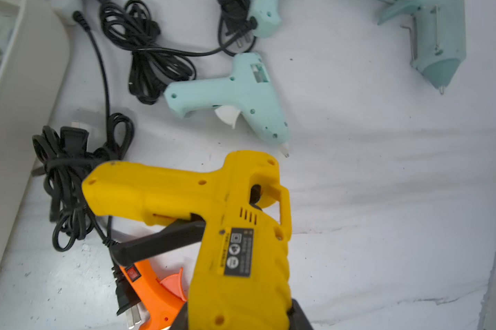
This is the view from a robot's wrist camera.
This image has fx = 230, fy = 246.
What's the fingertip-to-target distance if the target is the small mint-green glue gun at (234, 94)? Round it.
~19 centimeters

